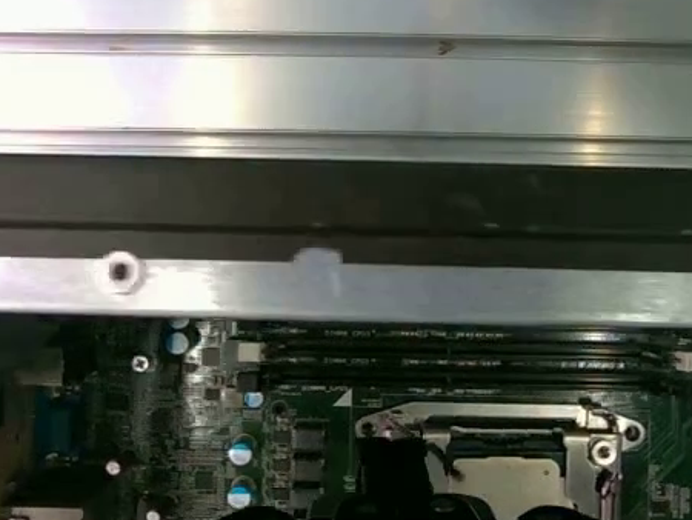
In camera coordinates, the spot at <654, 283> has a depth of 70 mm.
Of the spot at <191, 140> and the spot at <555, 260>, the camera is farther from the spot at <191, 140>.
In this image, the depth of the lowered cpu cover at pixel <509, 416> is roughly 218 mm.
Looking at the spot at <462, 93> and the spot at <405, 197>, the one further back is the spot at <462, 93>.
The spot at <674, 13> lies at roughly 241 mm from the camera.
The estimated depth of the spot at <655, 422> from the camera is 219 mm.
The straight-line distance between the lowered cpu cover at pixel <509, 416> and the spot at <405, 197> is 168 mm.
